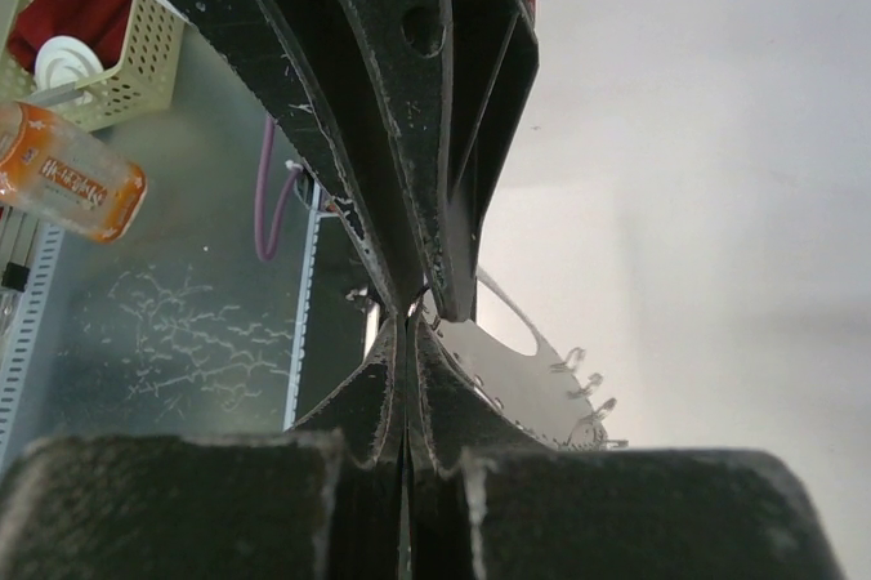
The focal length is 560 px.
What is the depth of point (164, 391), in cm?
52.7
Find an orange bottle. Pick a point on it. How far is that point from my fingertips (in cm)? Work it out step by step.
Where the fingertips would meet: at (405, 334), depth ≈ 14.9 cm
Orange bottle: at (35, 163), depth ≈ 50.2 cm
Forward = object depth - fingertip depth = 50.2 - 14.9 = 35.3 cm
Right of the fingertips ≈ -34.2 cm
Down from the fingertips ≈ -11.5 cm
Total distance = sqrt(forward^2 + right^2 + down^2) = sqrt(35.3^2 + (-34.2)^2 + (-11.5)^2) = 50.5 cm
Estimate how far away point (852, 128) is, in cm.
40.2
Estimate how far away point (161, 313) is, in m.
0.558
